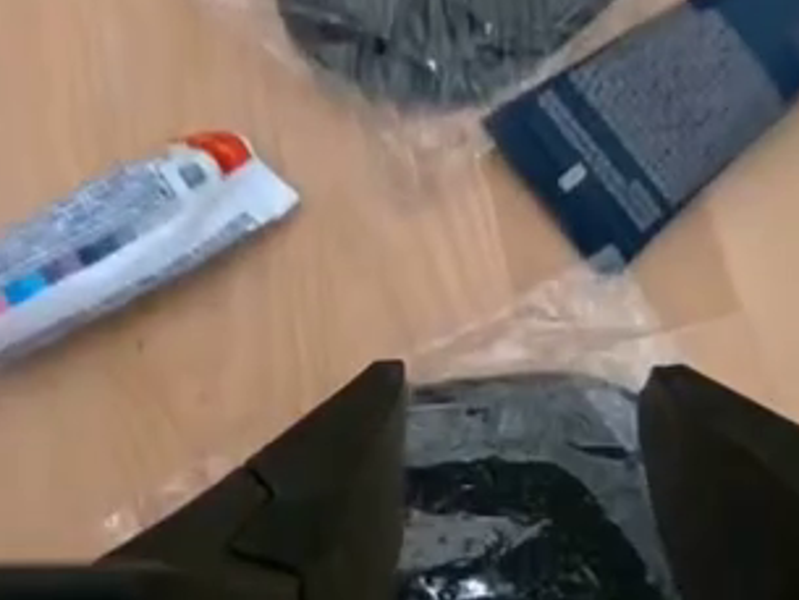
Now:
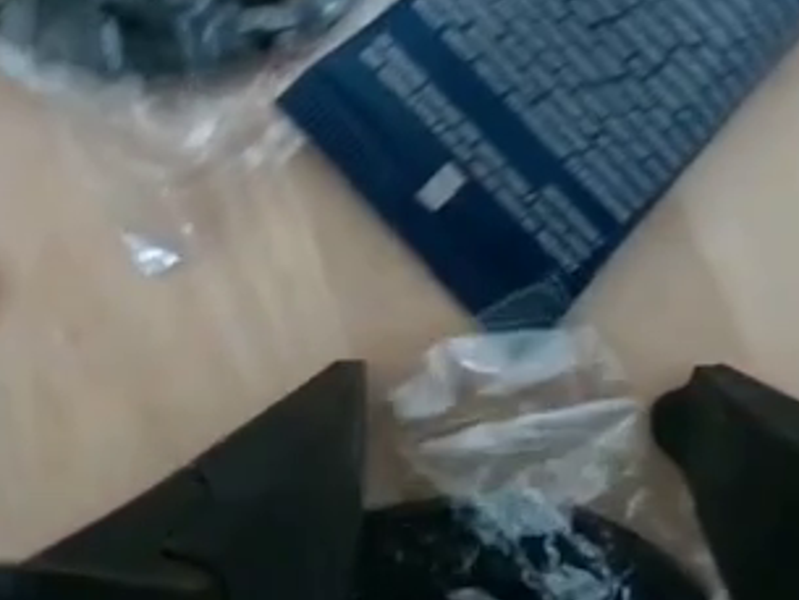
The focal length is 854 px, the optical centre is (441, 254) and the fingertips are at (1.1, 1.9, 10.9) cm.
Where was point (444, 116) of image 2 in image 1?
[580, 137]
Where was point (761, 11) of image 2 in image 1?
[758, 99]
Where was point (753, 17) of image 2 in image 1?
[754, 102]
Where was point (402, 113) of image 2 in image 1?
[556, 134]
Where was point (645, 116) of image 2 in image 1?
[691, 148]
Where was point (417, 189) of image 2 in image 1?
[558, 177]
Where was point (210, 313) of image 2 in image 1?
[428, 239]
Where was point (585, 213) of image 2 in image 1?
[653, 198]
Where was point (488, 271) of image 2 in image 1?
[593, 227]
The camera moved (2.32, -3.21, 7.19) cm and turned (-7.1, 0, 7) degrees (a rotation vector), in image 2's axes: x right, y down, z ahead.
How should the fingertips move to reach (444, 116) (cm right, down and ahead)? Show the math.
Same point in image 1: (580, 137)
Lens distortion: small
Corrected for the turn = (580, 137) rotated by (7.1, 0, -7) degrees = (561, 10)
Parallax in x = 561 - 444 = 117 px
Pixels from centre = 561 - 441 = 120 px
Depth = (focal length × move right - pixels from centre × move ahead) / parallax = (854 × 2.32 - 120 × 7.19) / 117 = (1981.28 - 862.8) / 117 = 1118.48 / 117 = 9.6 cm
Right of the camera = (x - centre x) × depth / focal length = (444 - 441) × 9.6 / 854 = 0.0 cm
Down from the camera = (y - centre y) × depth / focal length = (116 - 254) × 9.6 / 854 = -1.6 cm
Offset = (right, down, depth) - fingertips = (0.0, -1.6, 9.6) - (1.1, 1.9, 10.9) = (-1.1, -3.5, -1.3) cm
Would closing now pinch that exact spot? no
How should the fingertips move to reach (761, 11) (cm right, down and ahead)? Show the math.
Same point in image 1: (758, 99)
Lens distortion: small
Corrected for the turn = (758, 99) rotated by (7.1, 0, -7) degrees = (740, -53)
Parallax in y = -53 - 11 = -64 px
Pixels from centre = -53 - 254 = -307 px
Depth = (focal length × move down - pixels from centre × move ahead) / parallax = (854 × (-3.21) - (-307) × 7.19) / (-64) = (-2741.34 - (-2207.33)) / (-64) = -534.01 / (-64) = 8.3 cm
Right of the camera = (x - centre x) × depth / focal length = (761 - 441) × 8.3 / 854 = 3.1 cm
Down from the camera = (y - centre y) × depth / focal length = (11 - 254) × 8.3 / 854 = -2.4 cm
Offset = (right, down, depth) - fingertips = (3.1, -2.4, 8.3) - (1.1, 1.9, 10.9) = (2.0, -4.3, -2.6) cm
Would closing now pinch that exact spot? no
